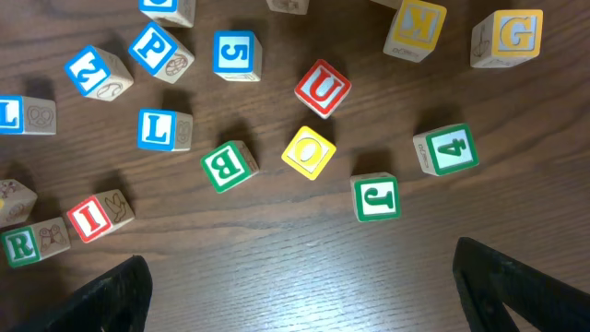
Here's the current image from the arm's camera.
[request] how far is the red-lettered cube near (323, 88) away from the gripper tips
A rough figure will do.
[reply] Close to 15cm.
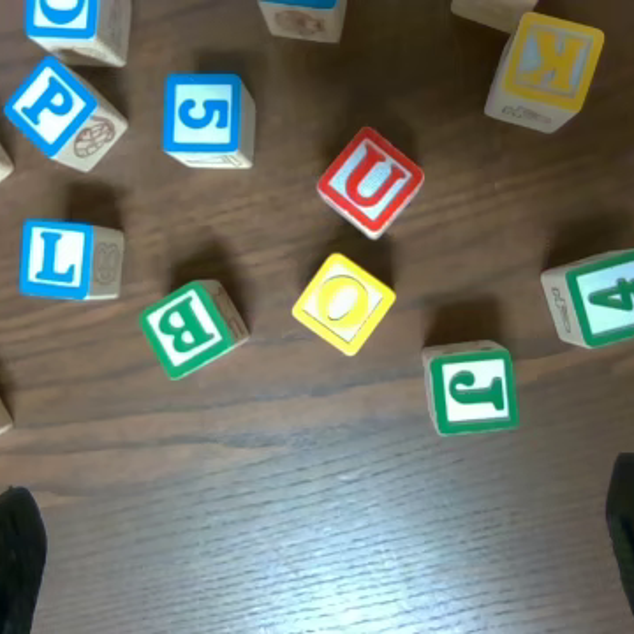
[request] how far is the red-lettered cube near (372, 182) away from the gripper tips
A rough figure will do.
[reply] Close to 15cm.
